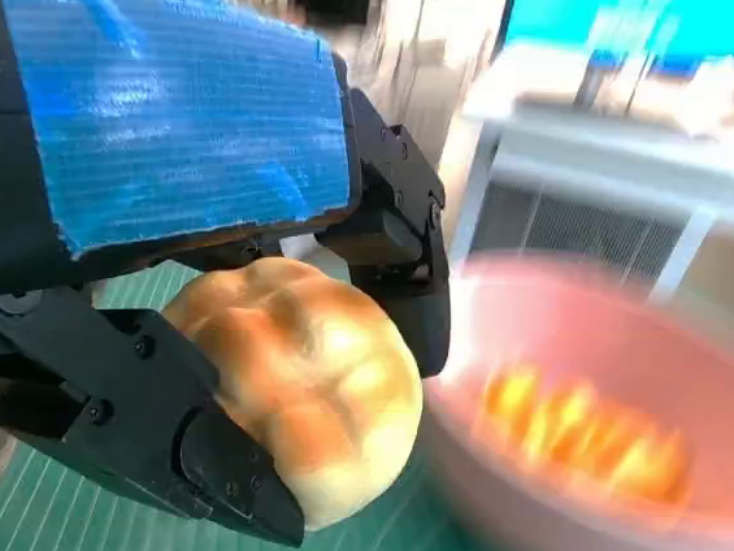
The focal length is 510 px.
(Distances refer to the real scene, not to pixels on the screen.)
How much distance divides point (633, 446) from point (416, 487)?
11.6 cm

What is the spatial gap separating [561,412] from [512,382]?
1.22 inches

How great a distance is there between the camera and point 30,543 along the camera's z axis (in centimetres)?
22.0

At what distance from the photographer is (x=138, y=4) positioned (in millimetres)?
59

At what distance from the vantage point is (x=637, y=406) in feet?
1.056

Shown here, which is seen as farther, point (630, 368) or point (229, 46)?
point (630, 368)

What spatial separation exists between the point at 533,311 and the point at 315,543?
0.695 ft

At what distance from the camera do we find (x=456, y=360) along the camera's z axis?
33.3 centimetres

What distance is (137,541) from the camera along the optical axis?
23.1cm

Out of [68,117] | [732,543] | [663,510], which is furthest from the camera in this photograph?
[663,510]

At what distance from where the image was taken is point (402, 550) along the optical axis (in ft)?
0.826

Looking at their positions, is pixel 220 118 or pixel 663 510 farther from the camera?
pixel 663 510

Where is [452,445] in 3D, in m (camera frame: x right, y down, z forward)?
(0.035, 0.069, 0.207)

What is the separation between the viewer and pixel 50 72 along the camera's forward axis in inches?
2.09

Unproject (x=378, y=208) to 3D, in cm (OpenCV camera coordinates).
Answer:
(0.3, -1.5, 11.8)

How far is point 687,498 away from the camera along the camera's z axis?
24.9 cm

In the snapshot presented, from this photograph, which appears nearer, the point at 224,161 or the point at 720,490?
the point at 224,161

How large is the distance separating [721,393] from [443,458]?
17.5cm

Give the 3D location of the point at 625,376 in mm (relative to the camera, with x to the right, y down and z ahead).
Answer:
(167, 65, 333)

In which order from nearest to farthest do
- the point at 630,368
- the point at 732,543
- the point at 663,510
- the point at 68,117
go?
1. the point at 68,117
2. the point at 732,543
3. the point at 663,510
4. the point at 630,368

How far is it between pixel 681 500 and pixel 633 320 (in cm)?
12.3

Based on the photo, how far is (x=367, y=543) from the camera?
251 mm

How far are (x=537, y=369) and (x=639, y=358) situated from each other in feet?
0.213
